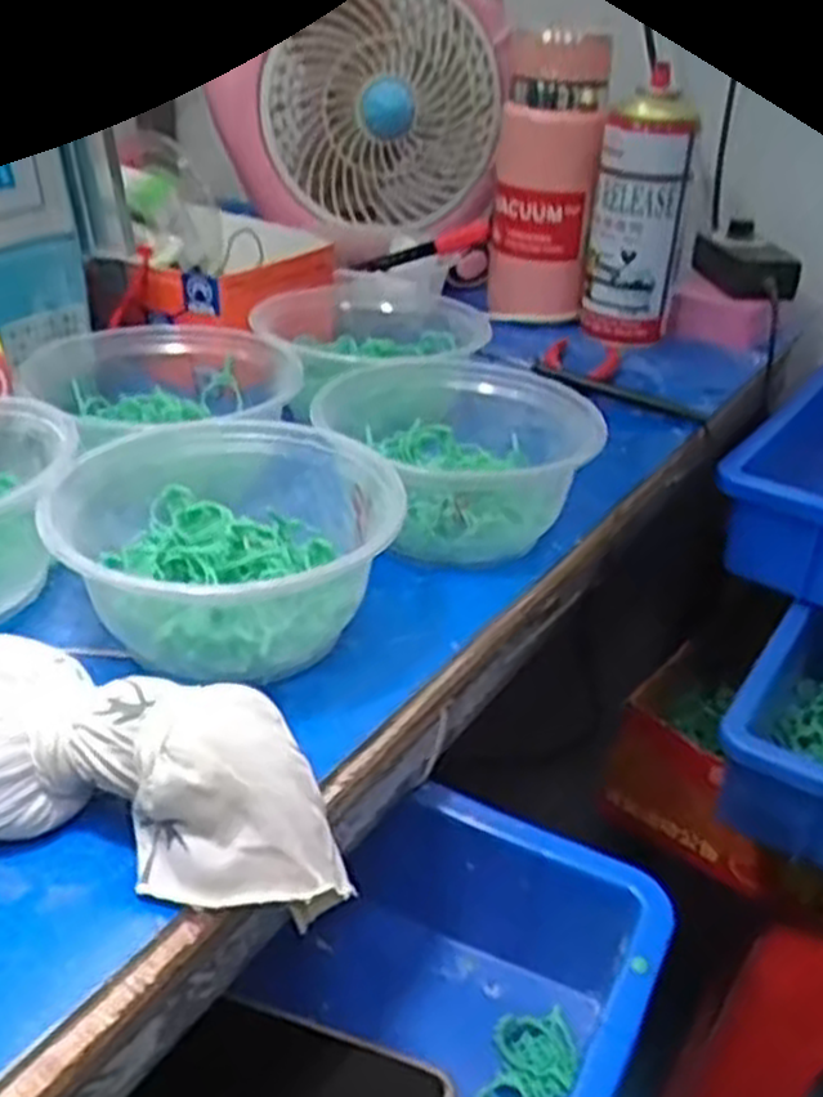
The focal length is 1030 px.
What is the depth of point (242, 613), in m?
0.388
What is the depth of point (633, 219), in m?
0.698
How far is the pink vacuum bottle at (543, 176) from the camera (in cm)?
74.9
